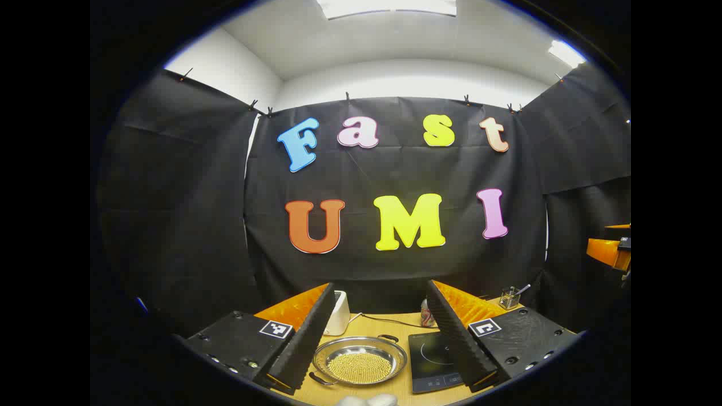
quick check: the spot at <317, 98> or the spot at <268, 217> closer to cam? spot at <268, 217>
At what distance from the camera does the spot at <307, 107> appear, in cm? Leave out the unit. 101.3
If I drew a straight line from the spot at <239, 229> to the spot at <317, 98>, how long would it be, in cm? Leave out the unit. 110.0
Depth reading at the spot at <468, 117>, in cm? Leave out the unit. 90.8
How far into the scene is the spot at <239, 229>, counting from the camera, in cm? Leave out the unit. 78.9
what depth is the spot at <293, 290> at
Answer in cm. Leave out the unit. 79.7
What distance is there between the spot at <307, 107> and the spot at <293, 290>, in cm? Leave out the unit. 122.1
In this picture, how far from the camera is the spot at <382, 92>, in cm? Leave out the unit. 105.7
